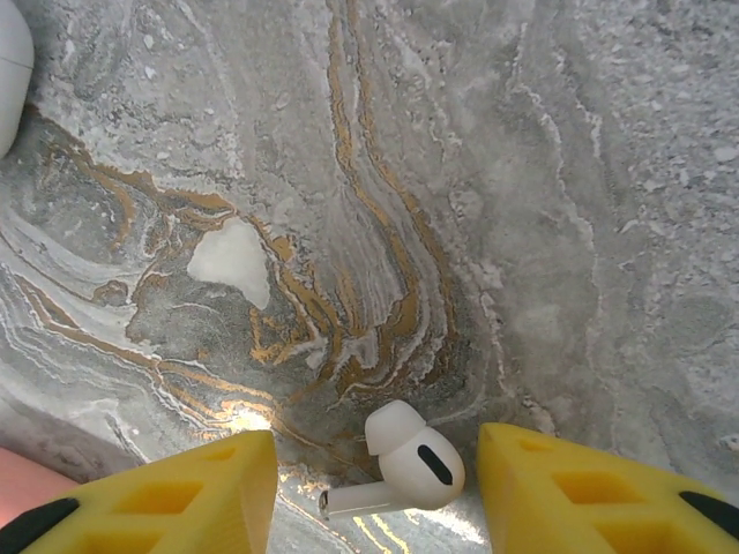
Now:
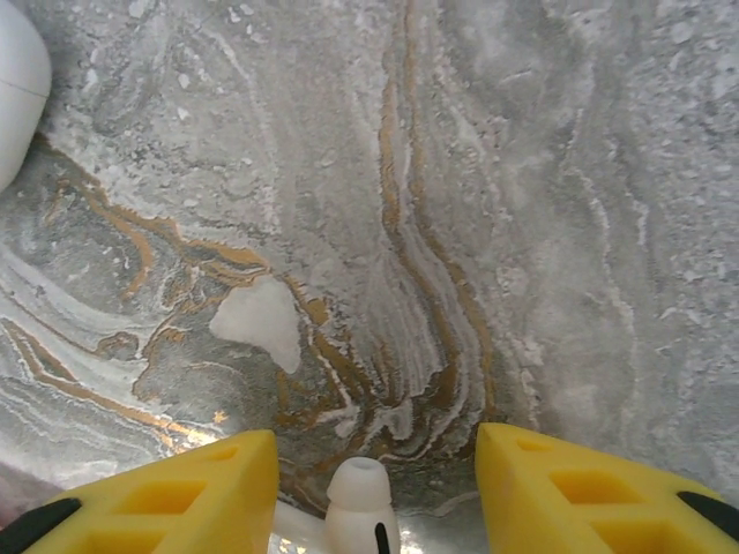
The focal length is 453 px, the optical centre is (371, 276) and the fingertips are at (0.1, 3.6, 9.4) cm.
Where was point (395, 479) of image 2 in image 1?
[366, 407]
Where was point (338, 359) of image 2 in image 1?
[304, 293]
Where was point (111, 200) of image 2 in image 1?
[95, 159]
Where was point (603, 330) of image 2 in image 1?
[562, 248]
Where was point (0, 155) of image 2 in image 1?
[1, 125]
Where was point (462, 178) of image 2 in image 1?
[410, 106]
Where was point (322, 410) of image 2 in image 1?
[293, 343]
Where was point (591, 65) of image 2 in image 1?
out of view
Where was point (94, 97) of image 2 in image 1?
[73, 66]
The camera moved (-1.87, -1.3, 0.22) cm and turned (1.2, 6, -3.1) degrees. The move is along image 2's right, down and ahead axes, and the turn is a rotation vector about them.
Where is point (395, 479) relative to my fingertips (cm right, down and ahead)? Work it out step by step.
In image 1: (366, 407)
Lens distortion: small
Corrected for the turn = (366, 407) rotated by (-1.2, -6, 3.1) degrees = (311, 417)
Disparity in x = 311 - 395 = -84 px
Pixels from centre = 311 - 371 = -60 px
Depth = (focal length × move right - pixels from centre × move ahead) / disparity = (453 × (-1.87) - (-60) × 0.22) / (-84) = (-847.11 - (-13.2)) / (-84) = -833.91 / (-84) = 9.9 cm
Right of the camera = (x - centre x) × depth / focal length = (395 - 371) × 9.9 / 453 = 0.5 cm
Down from the camera = (y - centre y) × depth / focal length = (479 - 276) × 9.9 / 453 = 4.4 cm
Offset = (right, down, depth) - fingertips = (0.5, 4.4, 9.9) - (0.1, 3.6, 9.4) = (0.4, 0.8, 0.5) cm
Between the fingers? maybe
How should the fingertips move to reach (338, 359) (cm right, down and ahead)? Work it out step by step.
In image 1: (304, 293)
Lens distortion: small
Corrected for the turn = (304, 293) rotated by (-1.2, -6, 3.1) degrees = (253, 298)
Disparity in x = 253 - 338 = -85 px
Pixels from centre = 253 - 371 = -118 px
Depth = (focal length × move right - pixels from centre × move ahead) / disparity = (453 × (-1.87) - (-118) × 0.22) / (-85) = (-847.11 - (-25.96)) / (-85) = -821.15 / (-85) = 9.7 cm
Right of the camera = (x - centre x) × depth / focal length = (338 - 371) × 9.7 / 453 = -0.7 cm
Down from the camera = (y - centre y) × depth / focal length = (359 - 276) × 9.7 / 453 = 1.8 cm
Offset = (right, down, depth) - fingertips = (-0.7, 1.8, 9.7) - (0.1, 3.6, 9.4) = (-0.8, -1.8, 0.3) cm
Between the fingers? maybe
